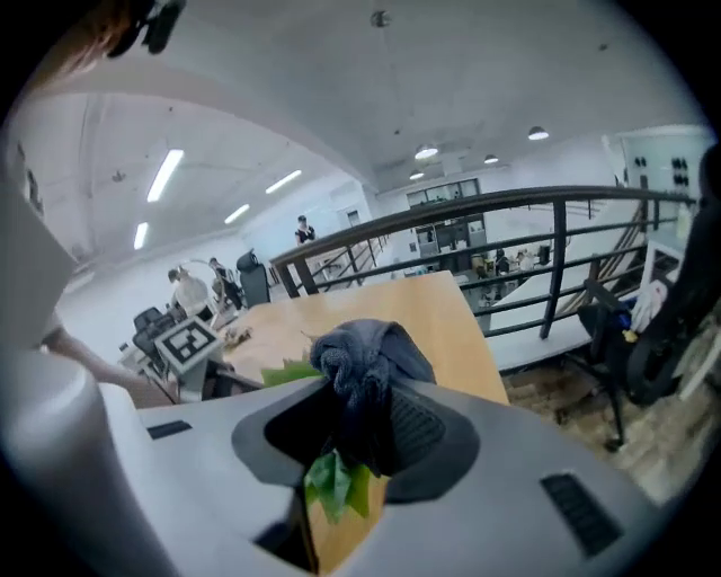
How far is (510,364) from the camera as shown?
2.549 ft

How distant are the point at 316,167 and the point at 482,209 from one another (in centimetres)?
514.3

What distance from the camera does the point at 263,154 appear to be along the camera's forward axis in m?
3.12

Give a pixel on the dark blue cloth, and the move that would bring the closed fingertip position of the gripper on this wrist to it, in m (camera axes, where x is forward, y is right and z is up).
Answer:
(365,361), offset (-0.013, 0.010, 0.014)

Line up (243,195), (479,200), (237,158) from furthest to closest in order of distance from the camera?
1. (243,195)
2. (237,158)
3. (479,200)

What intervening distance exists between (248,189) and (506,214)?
9635 mm

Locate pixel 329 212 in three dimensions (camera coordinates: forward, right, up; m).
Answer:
(4.843, -0.953, 2.441)

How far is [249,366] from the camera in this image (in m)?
0.45

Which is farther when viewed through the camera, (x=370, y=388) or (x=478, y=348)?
(x=478, y=348)

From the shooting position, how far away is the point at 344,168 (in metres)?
2.70

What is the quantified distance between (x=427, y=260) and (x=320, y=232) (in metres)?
5.00

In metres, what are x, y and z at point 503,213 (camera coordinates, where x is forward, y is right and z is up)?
(5.479, 5.867, 3.287)

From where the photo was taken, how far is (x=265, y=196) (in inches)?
190.51

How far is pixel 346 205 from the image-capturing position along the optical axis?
4.66 metres

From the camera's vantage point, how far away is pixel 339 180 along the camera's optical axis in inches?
171.88

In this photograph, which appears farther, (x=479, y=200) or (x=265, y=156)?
(x=265, y=156)

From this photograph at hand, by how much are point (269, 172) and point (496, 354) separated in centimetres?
608.5

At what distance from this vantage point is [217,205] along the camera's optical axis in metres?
4.27
